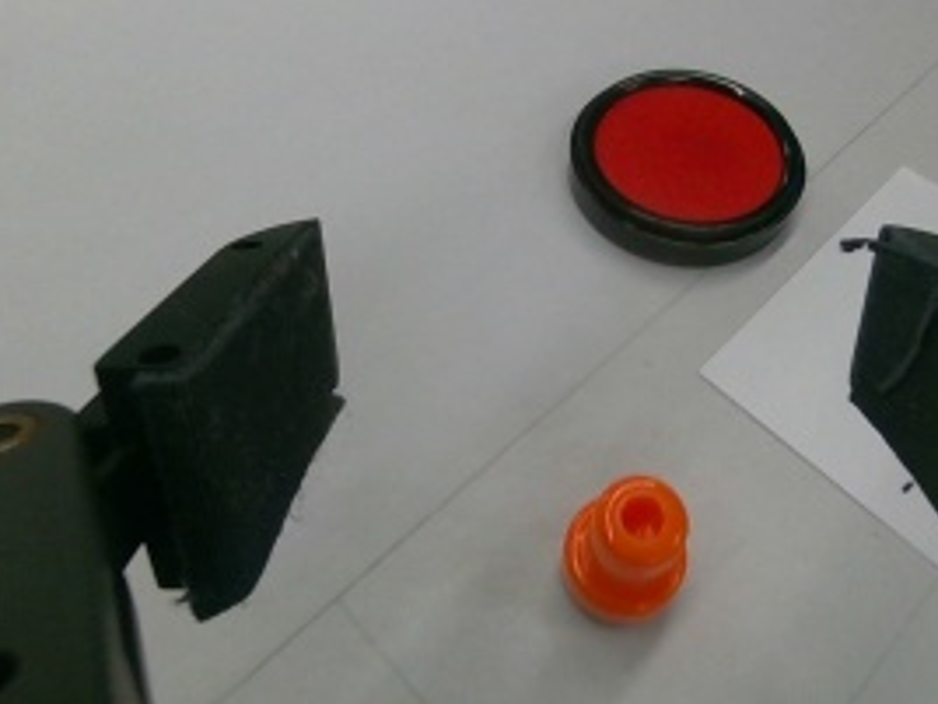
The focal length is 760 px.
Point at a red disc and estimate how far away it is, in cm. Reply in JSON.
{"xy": [687, 148], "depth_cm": 22.2}
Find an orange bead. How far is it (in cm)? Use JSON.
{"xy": [631, 527], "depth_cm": 14.4}
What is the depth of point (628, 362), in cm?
19.8
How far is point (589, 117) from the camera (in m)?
0.226
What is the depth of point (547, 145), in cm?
23.6
